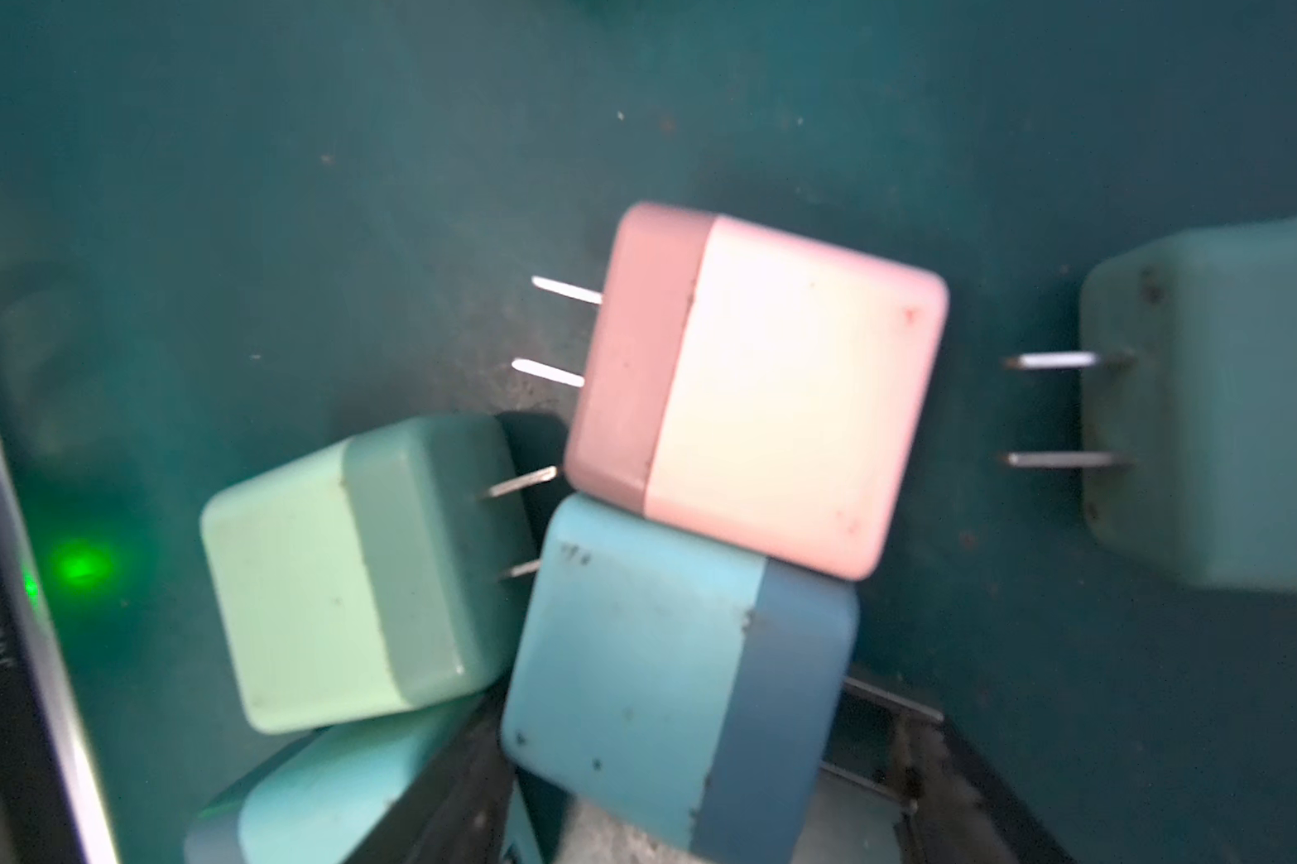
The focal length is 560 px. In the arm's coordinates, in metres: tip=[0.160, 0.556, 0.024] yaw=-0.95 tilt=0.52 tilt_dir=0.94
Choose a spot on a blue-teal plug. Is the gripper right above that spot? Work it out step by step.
Blue-teal plug: at (665, 678)
Spot straight below the gripper: (715, 741)
Offset right in the picture: about -0.004 m
Offset up in the picture: about 0.018 m
Picture right, in the arm's axes = (cos(yaw), sin(yaw)) = (cos(-0.95), sin(-0.95)) = (0.582, -0.813)
Picture up, in the arm's axes = (-sin(yaw), cos(yaw)) = (0.813, 0.582)
Move = offset right * picture right + offset up * picture up = -0.004 * (0.582, -0.813) + 0.018 * (0.813, 0.582) = (0.012, 0.014) m
Goal = tip + move = (0.160, 0.556) + (0.012, 0.014) = (0.172, 0.570) m
Length of the move = sqrt(0.012^2 + 0.014^2) = 0.018 m
Lined up (within 0.02 m)? 0.018 < 0.02, so yes
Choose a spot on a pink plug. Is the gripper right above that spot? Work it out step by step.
Pink plug: at (768, 395)
Spot straight below the gripper: (715, 741)
Offset right in the picture: about 0.009 m
Offset up in the picture: about 0.054 m
Picture right, in the arm's axes = (cos(yaw), sin(yaw)) = (cos(-0.95), sin(-0.95)) = (0.582, -0.813)
Picture up, in the arm's axes = (-sin(yaw), cos(yaw)) = (0.813, 0.582)
Move = offset right * picture right + offset up * picture up = 0.009 * (0.582, -0.813) + 0.054 * (0.813, 0.582) = (0.049, 0.024) m
Goal = tip + move = (0.160, 0.556) + (0.049, 0.024) = (0.209, 0.580) m
Length of the move = sqrt(0.049^2 + 0.024^2) = 0.055 m
Lined up (within 0.02 m)? 0.055 >= 0.02, so no
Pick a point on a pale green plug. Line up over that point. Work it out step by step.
Pale green plug: at (341, 574)
Spot straight below the gripper: (715, 741)
Offset right in the picture: about -0.058 m
Offset up in the picture: about 0.027 m
Picture right, in the arm's axes = (cos(yaw), sin(yaw)) = (cos(-0.95), sin(-0.95)) = (0.582, -0.813)
Picture up, in the arm's axes = (-sin(yaw), cos(yaw)) = (0.813, 0.582)
Move = offset right * picture right + offset up * picture up = -0.058 * (0.582, -0.813) + 0.027 * (0.813, 0.582) = (-0.012, 0.063) m
Goal = tip + move = (0.160, 0.556) + (-0.012, 0.063) = (0.148, 0.619) m
Length of the move = sqrt((-0.012)^2 + 0.063^2) = 0.064 m
Already lined up (within 0.02 m)? 0.064 >= 0.02, so no
